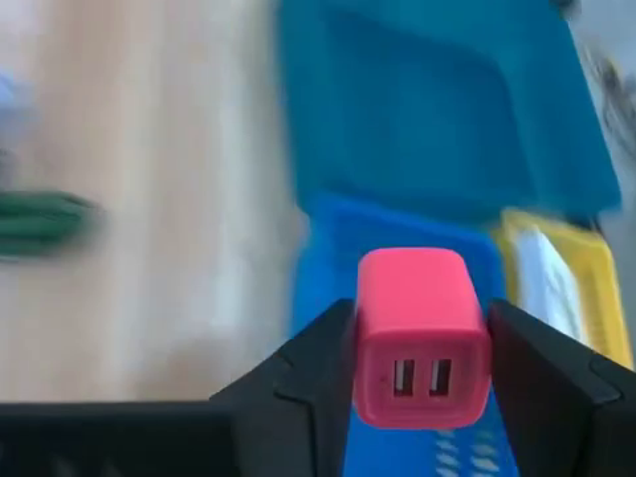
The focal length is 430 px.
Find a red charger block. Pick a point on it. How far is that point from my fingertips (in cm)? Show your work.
Where the fingertips would meet: at (424, 315), depth: about 10.9 cm
Red charger block: at (424, 339), depth: about 9.2 cm
Forward = object depth - fingertip depth = 9.2 - 10.9 = -1.7 cm
Right of the fingertips: about -0.1 cm
Down from the fingertips: about 0.3 cm
Distance = sqrt(forward^2 + right^2 + down^2) = sqrt((-1.7)^2 + (-0.1)^2 + 0.3^2) = 1.7 cm
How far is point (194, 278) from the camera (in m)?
0.204
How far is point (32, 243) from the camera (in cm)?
16.2
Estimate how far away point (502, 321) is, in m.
0.092
